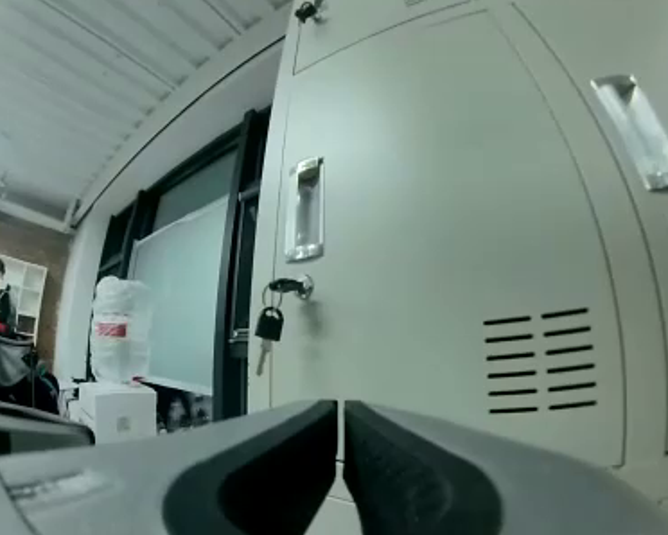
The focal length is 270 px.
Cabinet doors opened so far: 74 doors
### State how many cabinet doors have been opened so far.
So far, 74 doors have been opened.

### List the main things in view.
Metal cabinet, keys, door handles, window, large water bottle, white box, gripper fingers

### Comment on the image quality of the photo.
Slightly soft, with wide-angle distortion and a greenish tint

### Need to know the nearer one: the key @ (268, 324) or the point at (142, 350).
the key @ (268, 324)

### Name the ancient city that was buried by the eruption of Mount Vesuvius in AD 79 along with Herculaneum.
Pompeii was buried along with Herculaneum.

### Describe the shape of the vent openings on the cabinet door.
They are thin, narrow horizontal slits.

